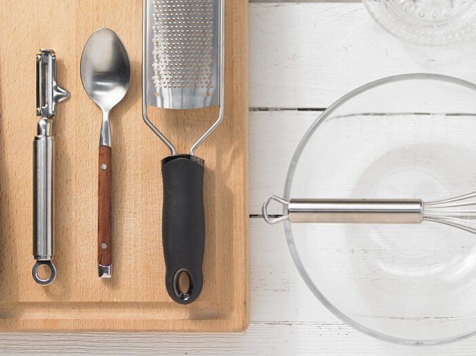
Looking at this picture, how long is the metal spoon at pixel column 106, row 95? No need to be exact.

0.20 m

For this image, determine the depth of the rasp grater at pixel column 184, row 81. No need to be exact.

0.71 m

